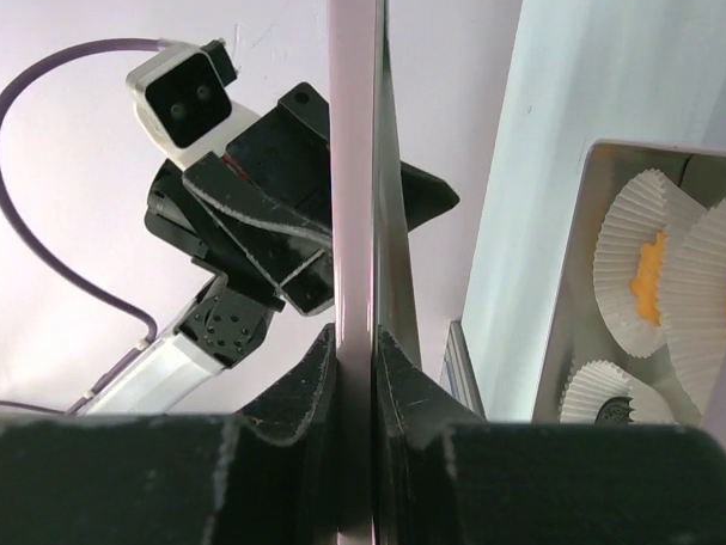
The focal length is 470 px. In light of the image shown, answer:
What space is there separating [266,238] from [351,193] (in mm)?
155

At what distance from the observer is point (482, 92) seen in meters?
0.59

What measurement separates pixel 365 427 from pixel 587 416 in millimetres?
200

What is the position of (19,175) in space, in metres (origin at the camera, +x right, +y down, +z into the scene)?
(-0.481, -0.137, 0.648)

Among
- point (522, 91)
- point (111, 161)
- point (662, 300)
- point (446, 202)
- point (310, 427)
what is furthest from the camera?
point (111, 161)

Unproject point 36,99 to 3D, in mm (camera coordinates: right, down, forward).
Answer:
(-424, -224, 602)

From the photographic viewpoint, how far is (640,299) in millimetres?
222

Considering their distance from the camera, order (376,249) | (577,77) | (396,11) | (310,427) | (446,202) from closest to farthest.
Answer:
(310,427) → (376,249) → (446,202) → (577,77) → (396,11)

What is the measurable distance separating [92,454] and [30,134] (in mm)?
754

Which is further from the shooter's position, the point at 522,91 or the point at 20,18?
the point at 20,18

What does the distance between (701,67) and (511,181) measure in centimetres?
28.6

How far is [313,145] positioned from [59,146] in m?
0.54

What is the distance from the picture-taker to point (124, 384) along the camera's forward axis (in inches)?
16.21

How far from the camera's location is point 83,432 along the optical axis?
1.34 inches

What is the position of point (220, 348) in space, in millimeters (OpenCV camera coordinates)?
(-114, 61, 374)

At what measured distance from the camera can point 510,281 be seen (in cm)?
48.6

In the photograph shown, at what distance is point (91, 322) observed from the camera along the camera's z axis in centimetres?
75.3

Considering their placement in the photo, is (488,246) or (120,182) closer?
(488,246)

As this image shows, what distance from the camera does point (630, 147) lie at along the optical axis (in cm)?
20.4

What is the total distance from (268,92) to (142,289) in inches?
14.28

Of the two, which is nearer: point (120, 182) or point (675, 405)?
point (675, 405)

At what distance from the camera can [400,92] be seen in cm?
59.7

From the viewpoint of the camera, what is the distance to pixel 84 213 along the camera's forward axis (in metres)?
0.67
